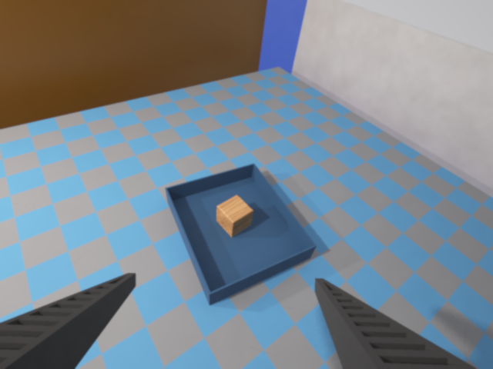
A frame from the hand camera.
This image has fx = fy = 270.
- pixel (325, 253) depth beyond pixel (187, 311): 6.9 centimetres.
- range to the tray at (247, 245): 37.2 centimetres.
- distant one of pixel (459, 284), pixel (11, 4): Pixel (11, 4).
- camera range to the block at (234, 215): 36.0 centimetres.
- foreground pick, pixel (260, 363) vs pixel (46, 192): Pixel (260, 363).
- camera range to pixel (442, 209): 46.0 centimetres.
